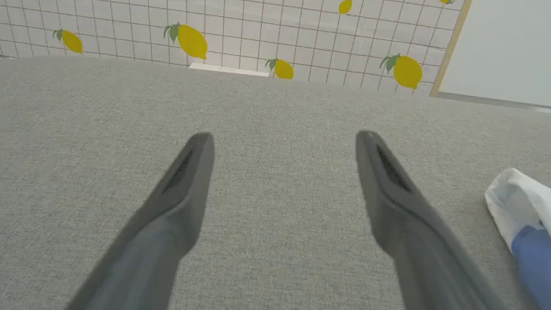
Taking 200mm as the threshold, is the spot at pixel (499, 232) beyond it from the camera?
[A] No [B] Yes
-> B
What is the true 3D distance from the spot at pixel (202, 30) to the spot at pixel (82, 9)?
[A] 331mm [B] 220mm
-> A
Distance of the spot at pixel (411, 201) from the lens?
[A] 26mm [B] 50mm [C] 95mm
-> C
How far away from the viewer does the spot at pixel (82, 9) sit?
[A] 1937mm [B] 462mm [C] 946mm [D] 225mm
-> C
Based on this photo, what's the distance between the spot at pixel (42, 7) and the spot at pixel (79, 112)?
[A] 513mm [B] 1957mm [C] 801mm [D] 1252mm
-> C
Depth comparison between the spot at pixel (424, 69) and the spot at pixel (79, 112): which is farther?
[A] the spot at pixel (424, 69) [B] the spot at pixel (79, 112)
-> A
